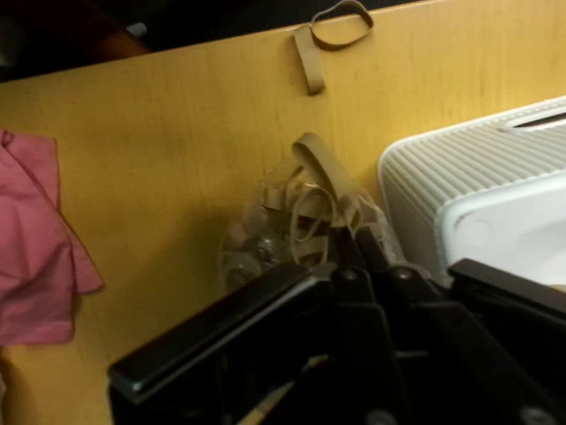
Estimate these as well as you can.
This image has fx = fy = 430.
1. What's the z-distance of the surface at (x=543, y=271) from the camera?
approx. 9.3 inches
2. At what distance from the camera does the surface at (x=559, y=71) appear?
approx. 13.6 inches
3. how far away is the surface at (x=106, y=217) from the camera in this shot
approx. 17.0 inches
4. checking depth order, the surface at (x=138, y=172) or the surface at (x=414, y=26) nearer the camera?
the surface at (x=414, y=26)
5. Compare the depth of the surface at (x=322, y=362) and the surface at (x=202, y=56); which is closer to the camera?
the surface at (x=322, y=362)
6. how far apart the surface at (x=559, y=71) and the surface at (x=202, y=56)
approx. 11.5 inches
